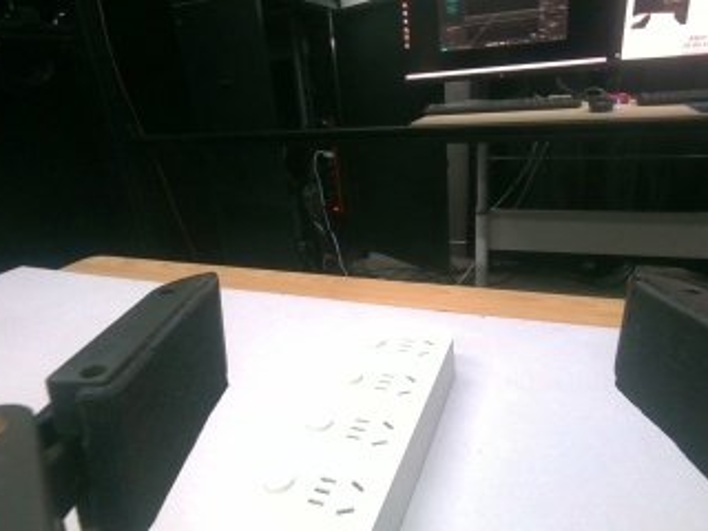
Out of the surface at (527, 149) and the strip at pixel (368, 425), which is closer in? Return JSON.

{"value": "strip at pixel (368, 425)"}

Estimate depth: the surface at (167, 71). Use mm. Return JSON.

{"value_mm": 1489}

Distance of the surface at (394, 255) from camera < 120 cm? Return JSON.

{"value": false}

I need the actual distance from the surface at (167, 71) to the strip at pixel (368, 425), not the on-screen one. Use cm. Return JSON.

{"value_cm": 152.6}

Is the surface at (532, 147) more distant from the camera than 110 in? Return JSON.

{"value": false}

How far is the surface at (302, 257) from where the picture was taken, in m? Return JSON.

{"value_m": 2.031}

